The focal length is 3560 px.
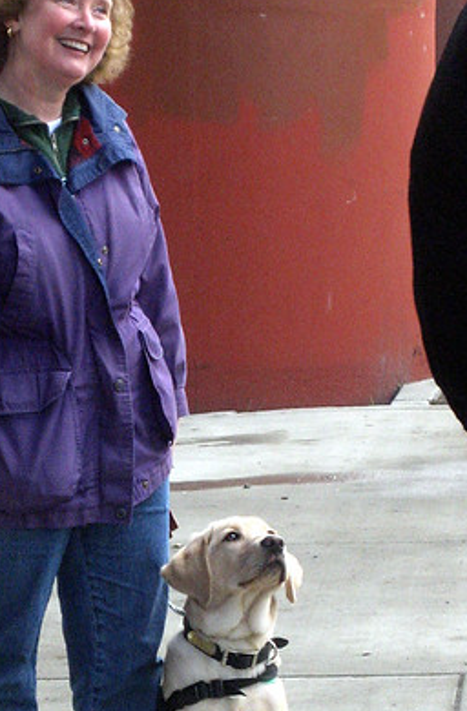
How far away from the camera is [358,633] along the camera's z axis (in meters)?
11.4

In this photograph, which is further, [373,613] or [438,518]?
[438,518]

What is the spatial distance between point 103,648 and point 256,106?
12417 millimetres

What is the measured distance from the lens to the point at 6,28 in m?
7.34

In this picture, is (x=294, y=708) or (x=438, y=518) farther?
(x=438, y=518)

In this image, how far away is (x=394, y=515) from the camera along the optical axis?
1456cm

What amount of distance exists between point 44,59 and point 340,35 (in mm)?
12906

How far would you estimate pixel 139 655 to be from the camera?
7.49 metres

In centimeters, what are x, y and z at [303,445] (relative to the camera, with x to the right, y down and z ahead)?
(35, 45, 1761)

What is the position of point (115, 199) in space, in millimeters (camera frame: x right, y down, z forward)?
(-242, -321, 7351)

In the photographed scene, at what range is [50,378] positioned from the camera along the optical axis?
711 centimetres

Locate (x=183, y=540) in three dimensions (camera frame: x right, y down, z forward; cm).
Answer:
(-19, 71, 1361)

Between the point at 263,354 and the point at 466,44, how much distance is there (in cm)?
1477

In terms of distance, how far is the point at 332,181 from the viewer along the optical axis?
66.0ft

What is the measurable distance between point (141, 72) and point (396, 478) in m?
4.34

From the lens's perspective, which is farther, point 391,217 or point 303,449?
point 391,217

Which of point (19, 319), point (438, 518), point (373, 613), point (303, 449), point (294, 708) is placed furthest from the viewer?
point (303, 449)

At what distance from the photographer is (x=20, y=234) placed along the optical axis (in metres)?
7.00

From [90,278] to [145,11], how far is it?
12335mm

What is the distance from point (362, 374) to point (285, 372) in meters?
0.60

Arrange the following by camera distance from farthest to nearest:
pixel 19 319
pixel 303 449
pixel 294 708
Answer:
pixel 303 449 > pixel 294 708 > pixel 19 319

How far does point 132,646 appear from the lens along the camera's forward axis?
24.5 feet

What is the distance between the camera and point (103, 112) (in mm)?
7500
